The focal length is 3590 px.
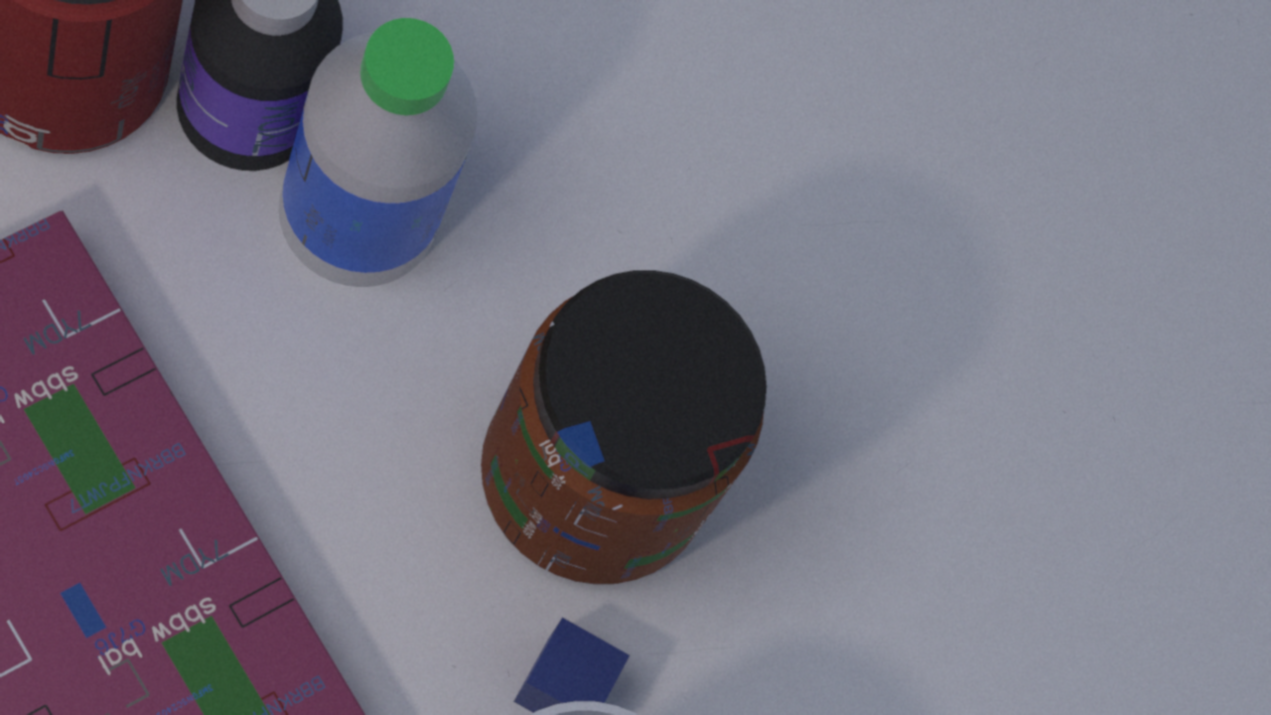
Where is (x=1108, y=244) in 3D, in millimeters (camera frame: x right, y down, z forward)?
(182, -43, 1381)

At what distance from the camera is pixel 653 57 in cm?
137.0

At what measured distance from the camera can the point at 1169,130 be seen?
55.24 inches

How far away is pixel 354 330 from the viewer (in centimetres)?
130.9

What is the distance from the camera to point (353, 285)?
4.309ft

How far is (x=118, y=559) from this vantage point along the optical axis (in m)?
1.232

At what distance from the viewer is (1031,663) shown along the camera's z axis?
131.7 cm

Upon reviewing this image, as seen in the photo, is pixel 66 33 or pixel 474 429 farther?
pixel 474 429

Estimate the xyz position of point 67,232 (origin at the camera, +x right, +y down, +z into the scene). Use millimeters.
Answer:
(-201, -44, 1268)

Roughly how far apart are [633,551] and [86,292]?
0.212 meters

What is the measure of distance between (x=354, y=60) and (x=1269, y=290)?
38.8 cm

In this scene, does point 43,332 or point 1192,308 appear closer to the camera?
point 43,332

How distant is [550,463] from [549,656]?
0.082 meters

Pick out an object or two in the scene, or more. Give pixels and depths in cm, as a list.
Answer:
- jar (624, 426): 119.7 cm
- cube (571, 669): 125.3 cm

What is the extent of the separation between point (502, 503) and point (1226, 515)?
28.2 centimetres

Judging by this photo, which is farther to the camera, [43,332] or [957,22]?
[957,22]

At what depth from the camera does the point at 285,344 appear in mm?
1302

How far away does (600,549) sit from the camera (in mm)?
1249
